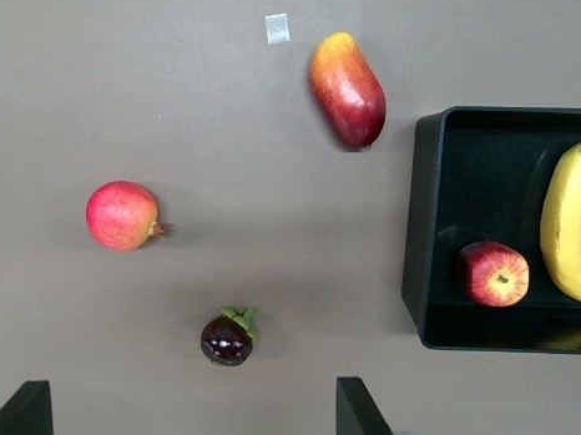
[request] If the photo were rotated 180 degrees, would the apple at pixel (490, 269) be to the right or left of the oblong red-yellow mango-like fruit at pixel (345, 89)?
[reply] Left
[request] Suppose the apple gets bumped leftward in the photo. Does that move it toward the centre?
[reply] Yes
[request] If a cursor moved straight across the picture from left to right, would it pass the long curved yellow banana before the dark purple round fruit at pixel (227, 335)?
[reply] No
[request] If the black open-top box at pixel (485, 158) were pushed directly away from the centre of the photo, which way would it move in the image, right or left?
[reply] Right
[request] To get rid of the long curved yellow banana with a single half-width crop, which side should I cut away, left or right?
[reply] Right
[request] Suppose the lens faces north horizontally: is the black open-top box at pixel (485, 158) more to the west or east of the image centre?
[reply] East
